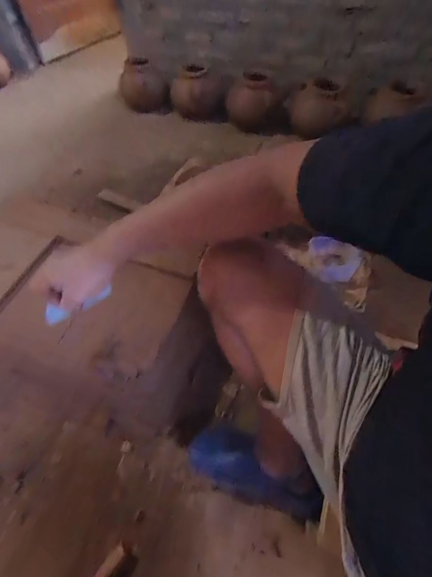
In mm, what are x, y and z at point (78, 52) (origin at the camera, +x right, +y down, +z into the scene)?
(-796, -1360, 1641)

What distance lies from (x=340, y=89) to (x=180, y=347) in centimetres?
131.7

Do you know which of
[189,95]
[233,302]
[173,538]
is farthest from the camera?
[189,95]

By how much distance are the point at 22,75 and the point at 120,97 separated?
2.755 feet

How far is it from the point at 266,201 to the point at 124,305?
1.410 feet

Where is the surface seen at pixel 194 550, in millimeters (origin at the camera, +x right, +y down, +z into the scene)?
(-44, 545, 591)

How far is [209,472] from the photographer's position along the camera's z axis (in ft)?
1.901

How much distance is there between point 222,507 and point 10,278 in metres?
0.780

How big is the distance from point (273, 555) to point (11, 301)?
2.600 ft

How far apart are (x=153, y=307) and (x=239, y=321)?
0.296 m

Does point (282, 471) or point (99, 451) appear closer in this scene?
point (282, 471)

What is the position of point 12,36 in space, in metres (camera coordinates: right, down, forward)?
(-1.111, -1.370, 1.546)

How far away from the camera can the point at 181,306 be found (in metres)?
0.669

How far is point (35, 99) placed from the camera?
70.87 inches

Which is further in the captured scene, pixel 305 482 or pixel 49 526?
pixel 49 526

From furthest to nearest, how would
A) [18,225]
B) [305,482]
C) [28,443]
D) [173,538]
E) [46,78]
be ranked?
[46,78] > [18,225] > [28,443] > [173,538] > [305,482]

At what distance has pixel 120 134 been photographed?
49.00 inches

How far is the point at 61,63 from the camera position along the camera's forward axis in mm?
1705

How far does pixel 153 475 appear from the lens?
66.8 centimetres

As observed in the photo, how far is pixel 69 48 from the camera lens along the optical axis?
1.624 meters

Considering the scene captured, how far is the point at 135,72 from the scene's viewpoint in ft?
4.263

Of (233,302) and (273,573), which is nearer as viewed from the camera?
(233,302)

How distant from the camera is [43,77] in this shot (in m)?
1.745
